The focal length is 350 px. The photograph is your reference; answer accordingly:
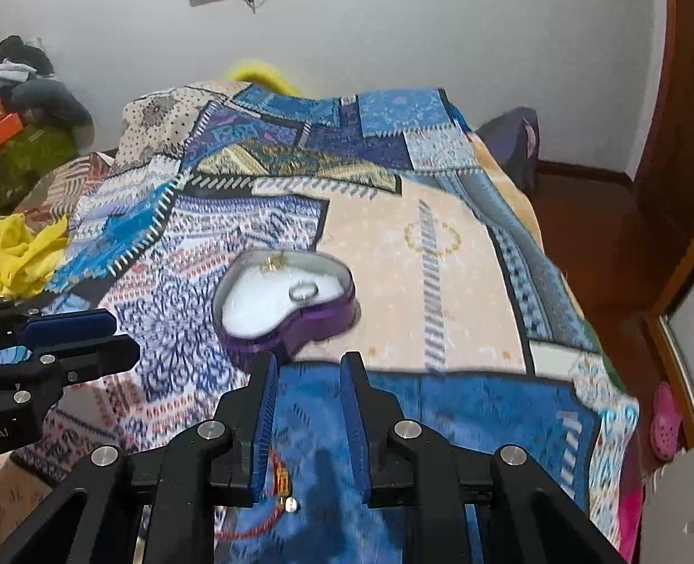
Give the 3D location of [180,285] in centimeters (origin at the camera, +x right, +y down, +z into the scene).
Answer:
(-14.5, 0.4, 28.0)

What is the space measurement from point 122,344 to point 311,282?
0.145 meters

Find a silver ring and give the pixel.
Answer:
[302, 292]

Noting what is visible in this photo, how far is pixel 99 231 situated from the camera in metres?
0.490

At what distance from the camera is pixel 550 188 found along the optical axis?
149.3 cm

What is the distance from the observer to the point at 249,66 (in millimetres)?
1217

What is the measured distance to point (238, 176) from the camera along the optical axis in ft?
1.208

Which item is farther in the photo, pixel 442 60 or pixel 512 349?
pixel 442 60

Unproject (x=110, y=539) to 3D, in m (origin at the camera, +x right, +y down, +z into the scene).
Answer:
(-0.042, 0.050, 0.041)

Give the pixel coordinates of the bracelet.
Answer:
(280, 486)

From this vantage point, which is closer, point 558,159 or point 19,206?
point 19,206

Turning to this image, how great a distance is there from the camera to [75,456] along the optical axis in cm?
14.4

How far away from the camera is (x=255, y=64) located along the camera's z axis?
121.1 cm

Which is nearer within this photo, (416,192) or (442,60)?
(416,192)

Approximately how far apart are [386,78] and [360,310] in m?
1.347

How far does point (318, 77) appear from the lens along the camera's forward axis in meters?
1.273

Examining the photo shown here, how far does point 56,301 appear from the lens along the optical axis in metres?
0.224

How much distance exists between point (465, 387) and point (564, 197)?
1671 mm

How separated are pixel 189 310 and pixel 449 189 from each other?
413 mm
